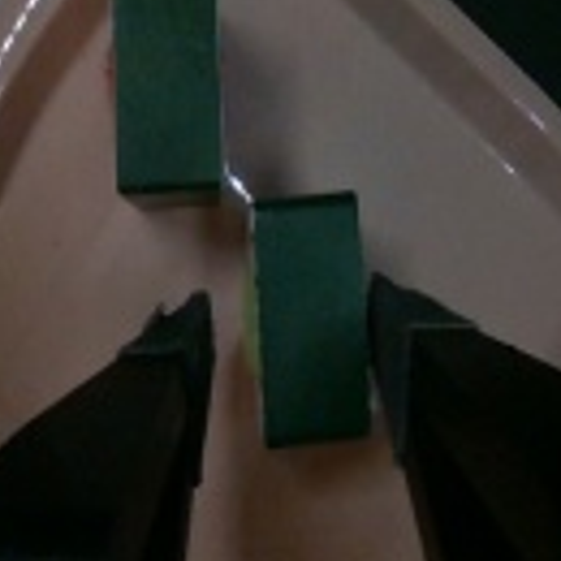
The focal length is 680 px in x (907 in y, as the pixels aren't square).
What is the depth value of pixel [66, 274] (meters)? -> About 0.168 meters.
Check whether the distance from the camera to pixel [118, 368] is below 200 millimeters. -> Yep.
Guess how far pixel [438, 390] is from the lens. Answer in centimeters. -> About 10.9 centimeters.
